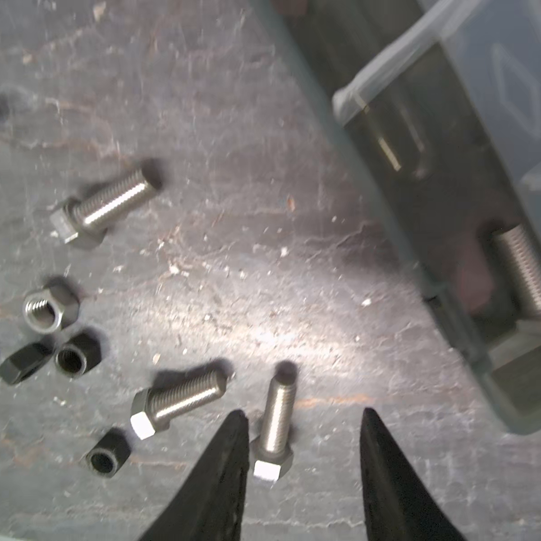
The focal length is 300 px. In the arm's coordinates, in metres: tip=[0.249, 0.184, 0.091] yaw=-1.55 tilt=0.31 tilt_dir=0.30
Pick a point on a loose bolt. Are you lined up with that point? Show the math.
Loose bolt: pixel (277, 422)
Going straight down, the gripper lands at: (313, 328)
Gap right in the image ~ -0.020 m
Gap up in the image ~ -0.050 m
Image right, in the arm's axes = (cos(yaw), sin(yaw)) = (cos(-1.55), sin(-1.55)) = (0.021, -1.000)
Image up, in the arm's axes = (-sin(yaw), cos(yaw)) = (1.000, 0.021)
Move = gap right * image right + gap up * image up = -0.020 * (0.021, -1.000) + (-0.050) * (1.000, 0.021) = (-0.050, 0.019) m
New position = tip + move = (0.249, 0.184) + (-0.050, 0.019) = (0.199, 0.203) m
Distance to move = sqrt((-0.050)**2 + 0.019**2) = 0.053 m
Lined up (within 0.02 m)? 0.053 >= 0.02, so no
